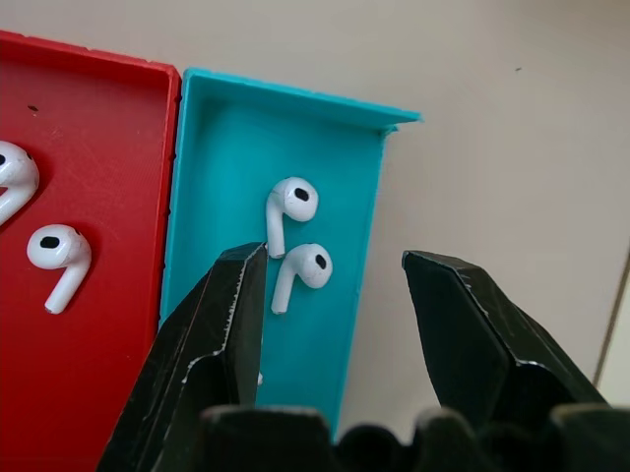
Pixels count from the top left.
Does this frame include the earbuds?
Yes
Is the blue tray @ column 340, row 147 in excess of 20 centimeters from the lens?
No
